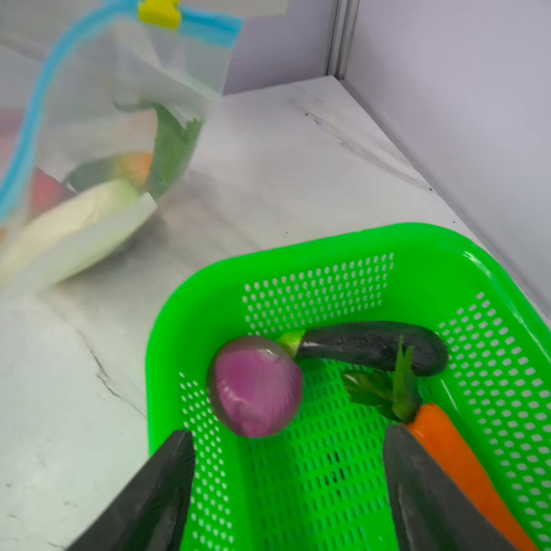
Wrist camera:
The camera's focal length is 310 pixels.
Operator: If a caption for this image read 'the purple onion @ (x=255, y=377) is on the right, the eggplant @ (x=362, y=343) is on the left', would the caption contain an error?
Options: yes | no
Robot: yes
Operator: Moving the purple onion @ (x=255, y=377) only sideways to close the gap with the eggplant @ (x=362, y=343), does it go right or left?
Options: left | right
Robot: right
